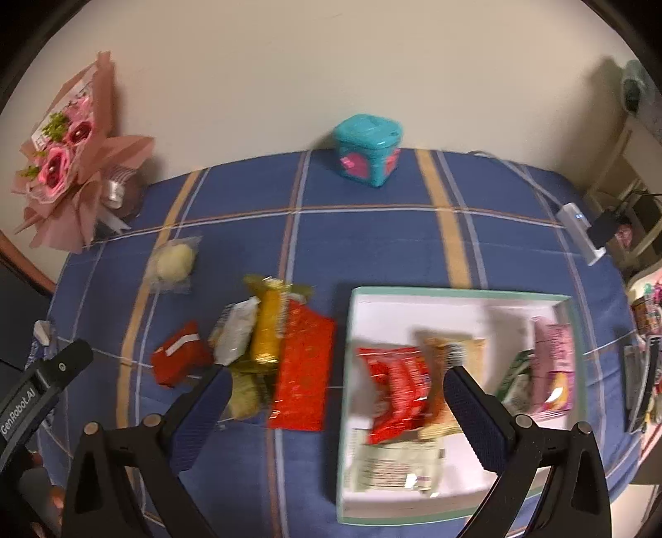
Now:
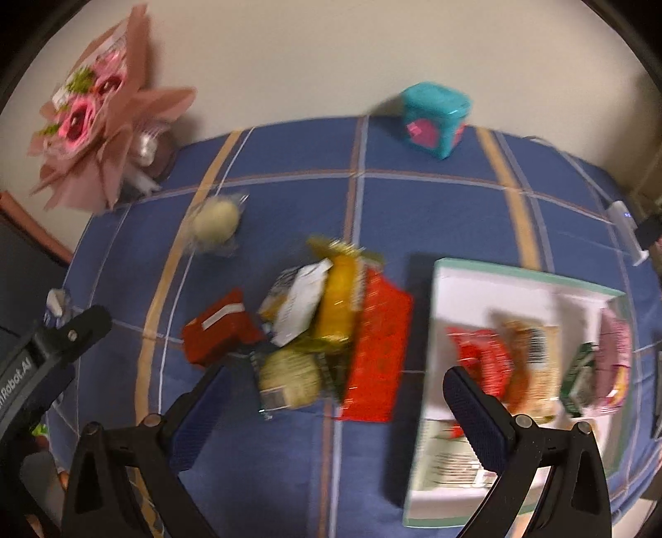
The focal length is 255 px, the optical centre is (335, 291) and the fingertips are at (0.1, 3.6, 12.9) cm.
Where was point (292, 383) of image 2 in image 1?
[236, 398]
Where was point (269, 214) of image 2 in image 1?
[220, 252]
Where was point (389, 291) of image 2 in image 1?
[312, 319]
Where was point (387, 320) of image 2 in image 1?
[309, 344]
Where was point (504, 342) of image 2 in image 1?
[423, 358]
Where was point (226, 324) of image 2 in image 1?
[185, 351]
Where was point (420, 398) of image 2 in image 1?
[340, 410]
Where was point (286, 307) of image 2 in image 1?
[224, 337]
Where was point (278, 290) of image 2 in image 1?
[221, 322]
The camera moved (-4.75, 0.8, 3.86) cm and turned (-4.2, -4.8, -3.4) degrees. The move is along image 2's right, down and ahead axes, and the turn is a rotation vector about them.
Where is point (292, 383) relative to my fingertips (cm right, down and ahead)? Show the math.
Match in image 1: (236, 398)
Lens distortion: too large to triangulate
Estimated depth ≈ 19.3 cm
Right of the camera ≈ -3.4 cm
Down from the camera ≈ 7.4 cm
Offset = (right, down, depth) - fingertips = (-3.4, 7.4, 19.3) - (0.1, 3.6, 12.9) = (-3.5, 3.8, 6.4) cm
Is that point where the fingertips would close? no
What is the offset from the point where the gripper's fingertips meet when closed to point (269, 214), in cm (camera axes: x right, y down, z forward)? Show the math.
Match in image 1: (220, 252)
Lens distortion: too large to triangulate
Estimated depth ≈ 28.5 cm
Right of the camera ≈ -7.7 cm
Down from the camera ≈ -9.1 cm
Offset = (right, down, depth) - fingertips = (-7.7, -9.1, 28.5) - (0.1, 3.6, 12.9) = (-7.8, -12.7, 15.6) cm
Is that point where the fingertips would close? no
